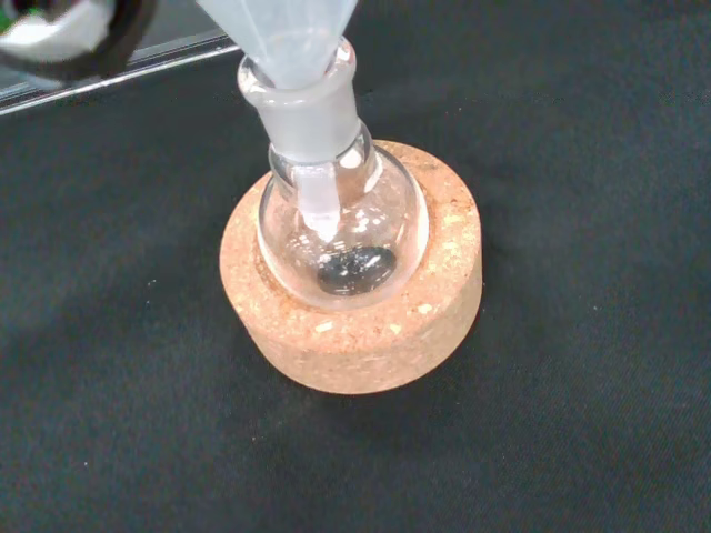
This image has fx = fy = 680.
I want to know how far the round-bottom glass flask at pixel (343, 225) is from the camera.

17.9 cm

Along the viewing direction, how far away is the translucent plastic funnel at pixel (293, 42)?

13.3 cm

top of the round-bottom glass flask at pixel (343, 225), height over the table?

9.1 cm

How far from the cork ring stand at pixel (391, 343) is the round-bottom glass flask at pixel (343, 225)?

3.4 cm

